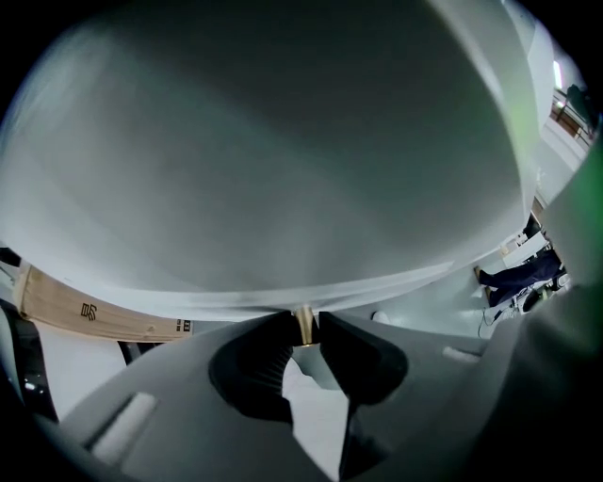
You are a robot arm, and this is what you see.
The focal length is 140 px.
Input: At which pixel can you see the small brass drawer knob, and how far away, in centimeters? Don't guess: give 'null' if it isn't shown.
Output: x=303, y=324, 9.5 cm
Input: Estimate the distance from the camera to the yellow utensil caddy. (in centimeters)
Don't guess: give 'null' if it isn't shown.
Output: null
